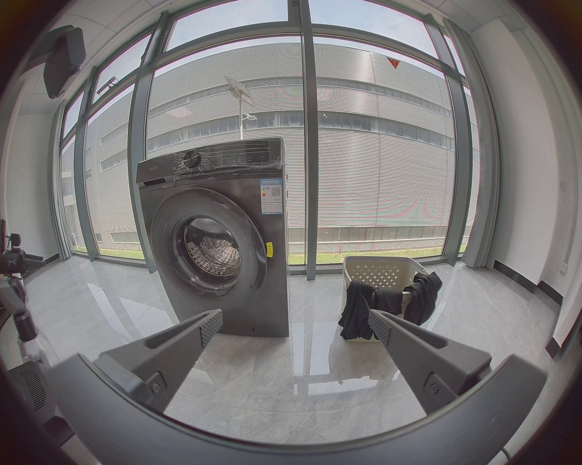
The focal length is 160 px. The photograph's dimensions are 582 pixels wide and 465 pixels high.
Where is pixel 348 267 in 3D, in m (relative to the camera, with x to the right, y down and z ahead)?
(0.287, 0.175, 0.754)

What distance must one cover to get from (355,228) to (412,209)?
56.7 centimetres

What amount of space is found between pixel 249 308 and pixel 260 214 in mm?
399

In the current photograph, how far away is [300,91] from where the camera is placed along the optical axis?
894 millimetres

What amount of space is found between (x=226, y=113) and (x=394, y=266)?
4.851ft

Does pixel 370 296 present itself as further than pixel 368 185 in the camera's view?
No

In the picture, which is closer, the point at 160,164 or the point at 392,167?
the point at 160,164

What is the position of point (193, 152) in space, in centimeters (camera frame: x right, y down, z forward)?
(-31.6, -25.8, 42.2)

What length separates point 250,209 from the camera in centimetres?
48.4

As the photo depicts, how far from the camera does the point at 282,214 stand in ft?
1.61

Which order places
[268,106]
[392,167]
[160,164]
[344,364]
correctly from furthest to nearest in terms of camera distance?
1. [392,167]
2. [268,106]
3. [344,364]
4. [160,164]

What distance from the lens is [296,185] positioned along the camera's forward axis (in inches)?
42.93

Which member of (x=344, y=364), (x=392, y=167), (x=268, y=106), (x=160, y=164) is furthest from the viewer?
(x=392, y=167)

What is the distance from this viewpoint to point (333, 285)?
108.0 centimetres

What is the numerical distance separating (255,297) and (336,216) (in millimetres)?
851

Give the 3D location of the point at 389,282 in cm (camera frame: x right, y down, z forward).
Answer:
(52.8, 27.0, 73.9)

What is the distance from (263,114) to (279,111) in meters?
0.12

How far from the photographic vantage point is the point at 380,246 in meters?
1.25

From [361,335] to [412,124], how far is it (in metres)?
1.52

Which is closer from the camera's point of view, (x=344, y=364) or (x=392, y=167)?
(x=344, y=364)

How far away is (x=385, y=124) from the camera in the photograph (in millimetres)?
943

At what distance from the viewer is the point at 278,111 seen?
945 millimetres

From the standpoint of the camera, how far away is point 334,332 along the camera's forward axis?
2.279ft
